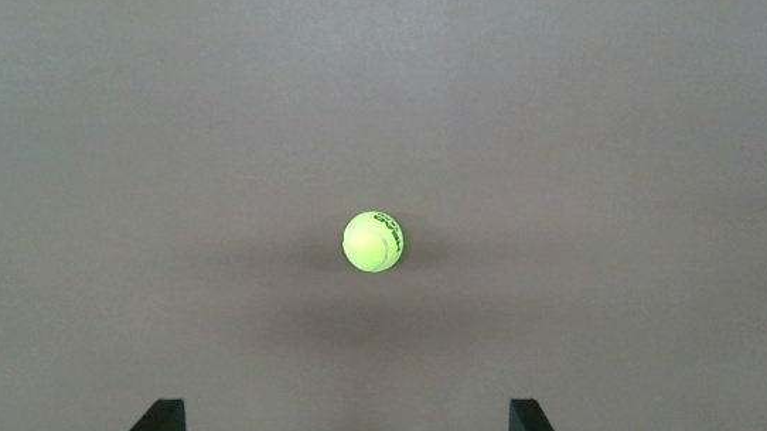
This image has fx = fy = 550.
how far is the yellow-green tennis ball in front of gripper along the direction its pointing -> approximately 0.417 meters
